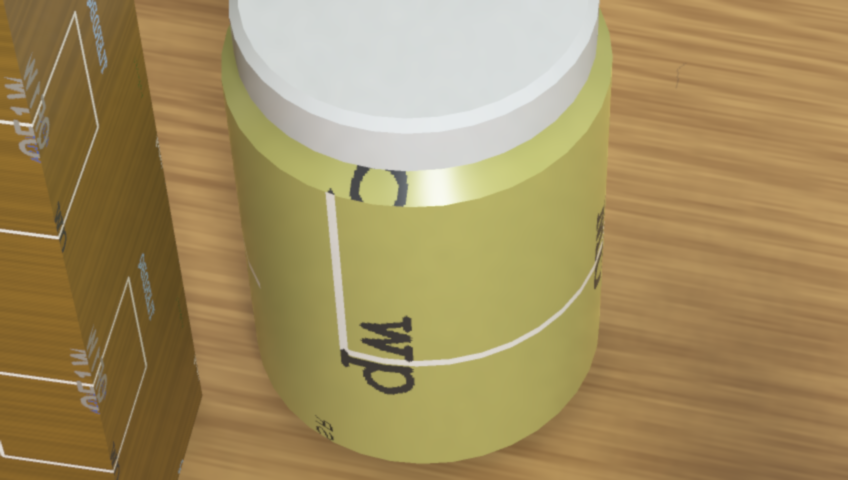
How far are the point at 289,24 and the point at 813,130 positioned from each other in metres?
0.182

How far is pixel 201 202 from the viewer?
23.33 inches

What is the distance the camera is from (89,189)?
44.0cm

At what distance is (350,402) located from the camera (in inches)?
20.61

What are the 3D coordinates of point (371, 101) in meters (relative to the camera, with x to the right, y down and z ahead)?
(-0.010, -0.026, 0.456)

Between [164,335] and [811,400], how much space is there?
5.92 inches

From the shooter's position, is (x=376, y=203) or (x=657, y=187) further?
(x=657, y=187)

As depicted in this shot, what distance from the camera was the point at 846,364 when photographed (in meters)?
0.557

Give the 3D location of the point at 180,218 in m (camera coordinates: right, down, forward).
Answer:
(-0.060, -0.005, 0.590)

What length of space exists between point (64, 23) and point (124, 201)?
6.2 centimetres

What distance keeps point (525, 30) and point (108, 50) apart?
82 mm

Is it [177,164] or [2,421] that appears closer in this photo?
[2,421]

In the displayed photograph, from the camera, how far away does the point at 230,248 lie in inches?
22.96

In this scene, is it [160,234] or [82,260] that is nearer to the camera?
[82,260]

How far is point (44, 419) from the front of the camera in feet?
1.549

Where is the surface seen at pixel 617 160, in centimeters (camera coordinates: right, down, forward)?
(4.8, -2.0, 59.7)

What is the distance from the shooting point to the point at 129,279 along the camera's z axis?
476mm

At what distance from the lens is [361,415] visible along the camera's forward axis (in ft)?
1.724

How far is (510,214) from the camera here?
474 mm

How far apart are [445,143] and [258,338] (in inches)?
4.32

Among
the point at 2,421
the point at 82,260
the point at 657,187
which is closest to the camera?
the point at 82,260

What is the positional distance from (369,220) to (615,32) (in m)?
0.173

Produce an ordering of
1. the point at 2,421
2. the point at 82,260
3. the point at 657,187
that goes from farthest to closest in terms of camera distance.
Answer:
the point at 657,187 > the point at 2,421 > the point at 82,260
